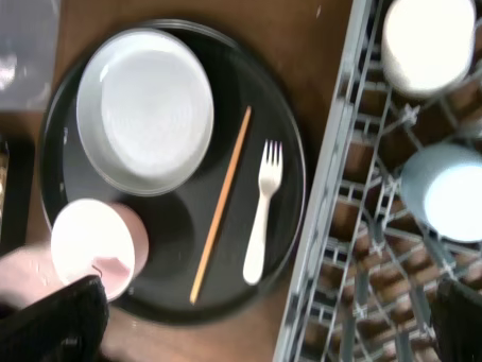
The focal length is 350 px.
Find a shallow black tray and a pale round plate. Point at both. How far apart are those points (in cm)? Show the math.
Shallow black tray: at (176, 213), depth ≈ 42.0 cm
Pale round plate: at (145, 97), depth ≈ 41.7 cm
Difference in the image plane ≈ 14.7 cm
Depth difference = 42.0 − 41.7 = 0.3 cm
Total distance = √(difference in the image plane² + depth difference²) = √(14.7² + 0.3²) = 14.7 cm
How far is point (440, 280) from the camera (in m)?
0.331
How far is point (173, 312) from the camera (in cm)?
42.8
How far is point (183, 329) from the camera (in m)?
0.436
